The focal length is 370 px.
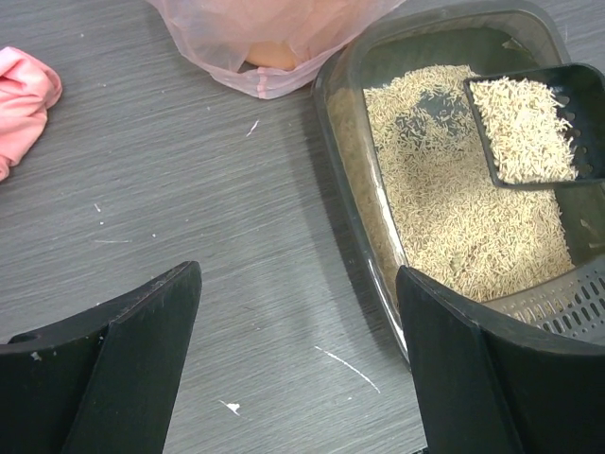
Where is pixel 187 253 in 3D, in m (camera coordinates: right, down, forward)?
(-0.118, 0.026, 0.379)

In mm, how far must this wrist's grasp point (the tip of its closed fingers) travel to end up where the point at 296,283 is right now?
235

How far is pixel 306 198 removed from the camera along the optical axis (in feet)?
1.322

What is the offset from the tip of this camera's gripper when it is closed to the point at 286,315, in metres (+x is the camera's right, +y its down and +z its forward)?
(-0.014, 0.070, 0.224)

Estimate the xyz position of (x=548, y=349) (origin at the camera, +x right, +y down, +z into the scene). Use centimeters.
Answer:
(4.3, 2.1, 6.4)

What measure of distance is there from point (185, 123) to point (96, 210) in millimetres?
132

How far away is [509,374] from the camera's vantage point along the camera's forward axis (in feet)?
0.227

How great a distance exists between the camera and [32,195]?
0.380 m

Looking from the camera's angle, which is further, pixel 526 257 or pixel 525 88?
pixel 526 257

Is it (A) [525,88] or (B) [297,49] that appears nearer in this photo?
(A) [525,88]

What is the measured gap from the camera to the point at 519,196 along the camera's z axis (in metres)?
0.403

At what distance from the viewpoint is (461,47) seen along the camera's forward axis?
0.400 metres

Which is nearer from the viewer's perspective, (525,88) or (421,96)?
(525,88)

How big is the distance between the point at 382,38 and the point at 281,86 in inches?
5.03

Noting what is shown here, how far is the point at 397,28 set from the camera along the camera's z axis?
1.091 feet

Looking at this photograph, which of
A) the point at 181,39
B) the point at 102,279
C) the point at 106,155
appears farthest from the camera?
the point at 106,155

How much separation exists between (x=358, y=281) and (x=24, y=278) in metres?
0.334

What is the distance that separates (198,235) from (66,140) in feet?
0.586

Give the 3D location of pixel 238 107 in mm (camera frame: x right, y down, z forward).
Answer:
(-73, -138, 421)

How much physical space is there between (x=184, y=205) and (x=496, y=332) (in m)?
0.356

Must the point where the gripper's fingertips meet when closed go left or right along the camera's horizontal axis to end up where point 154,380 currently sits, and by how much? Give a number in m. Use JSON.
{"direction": "left", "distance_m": 0.039}

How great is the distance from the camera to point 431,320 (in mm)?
109

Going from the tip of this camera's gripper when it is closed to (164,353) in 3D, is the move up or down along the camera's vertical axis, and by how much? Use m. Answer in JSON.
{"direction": "down", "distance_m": 0.020}

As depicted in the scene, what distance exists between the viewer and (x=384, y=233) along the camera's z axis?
1.038ft

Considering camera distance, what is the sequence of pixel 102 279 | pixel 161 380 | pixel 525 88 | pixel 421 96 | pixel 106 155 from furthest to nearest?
pixel 421 96
pixel 106 155
pixel 102 279
pixel 525 88
pixel 161 380

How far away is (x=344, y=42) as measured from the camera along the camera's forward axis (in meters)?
0.360

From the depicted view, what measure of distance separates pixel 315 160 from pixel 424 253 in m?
0.155
